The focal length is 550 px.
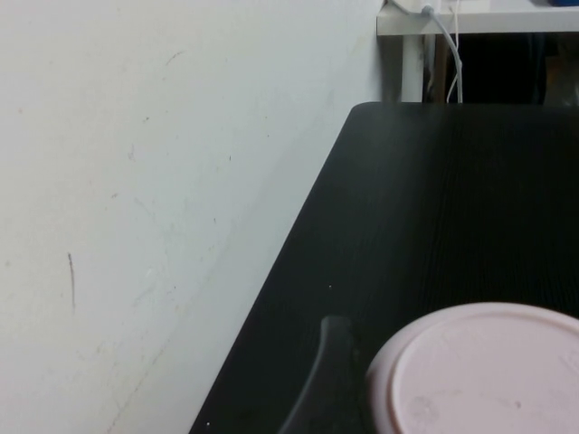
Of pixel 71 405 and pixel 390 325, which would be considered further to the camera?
pixel 390 325

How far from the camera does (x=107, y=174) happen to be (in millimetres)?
260

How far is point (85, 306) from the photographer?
0.259 m

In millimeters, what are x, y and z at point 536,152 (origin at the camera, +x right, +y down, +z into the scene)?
(292, -84, 663)

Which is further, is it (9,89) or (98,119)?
(98,119)

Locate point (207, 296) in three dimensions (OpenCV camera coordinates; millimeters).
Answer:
(-58, 51, 383)

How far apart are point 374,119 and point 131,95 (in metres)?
0.556

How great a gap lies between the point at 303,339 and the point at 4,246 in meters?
0.274

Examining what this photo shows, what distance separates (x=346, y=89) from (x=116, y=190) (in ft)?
1.543

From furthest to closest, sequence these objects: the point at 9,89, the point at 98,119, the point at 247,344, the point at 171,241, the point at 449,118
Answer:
the point at 449,118
the point at 247,344
the point at 171,241
the point at 98,119
the point at 9,89

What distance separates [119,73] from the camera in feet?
0.848

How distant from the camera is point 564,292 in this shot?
46.2cm

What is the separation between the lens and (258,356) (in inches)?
16.83

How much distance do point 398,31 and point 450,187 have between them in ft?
0.973

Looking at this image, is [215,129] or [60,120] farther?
[215,129]

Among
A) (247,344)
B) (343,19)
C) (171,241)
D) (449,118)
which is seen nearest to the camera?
(171,241)

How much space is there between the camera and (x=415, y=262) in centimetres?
51.2

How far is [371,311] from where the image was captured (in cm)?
46.2

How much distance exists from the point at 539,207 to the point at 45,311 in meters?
0.488

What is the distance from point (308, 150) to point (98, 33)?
340 millimetres

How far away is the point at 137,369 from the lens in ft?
1.016

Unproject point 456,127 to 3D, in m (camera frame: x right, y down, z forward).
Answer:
(0.220, -0.127, 0.738)

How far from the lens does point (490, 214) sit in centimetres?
56.3
